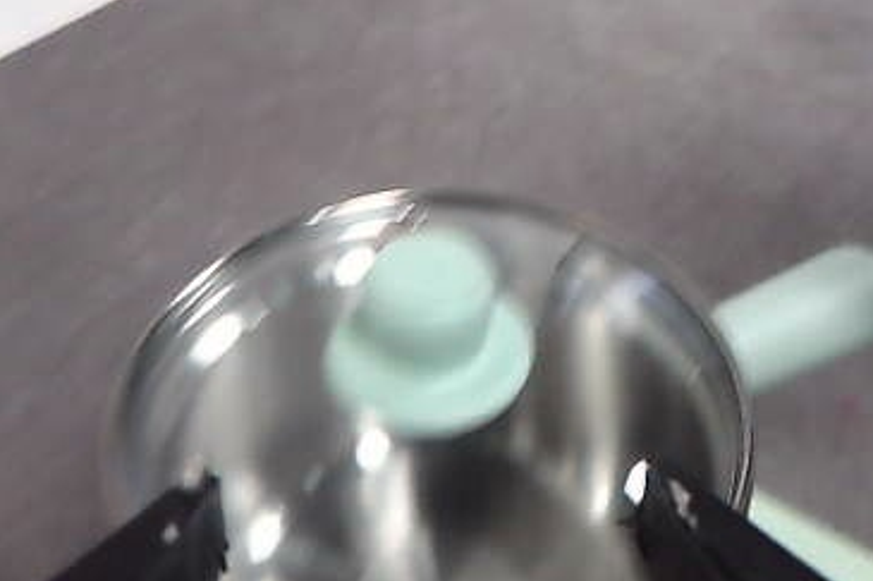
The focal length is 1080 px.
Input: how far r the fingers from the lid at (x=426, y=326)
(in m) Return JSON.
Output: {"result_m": 0.126}
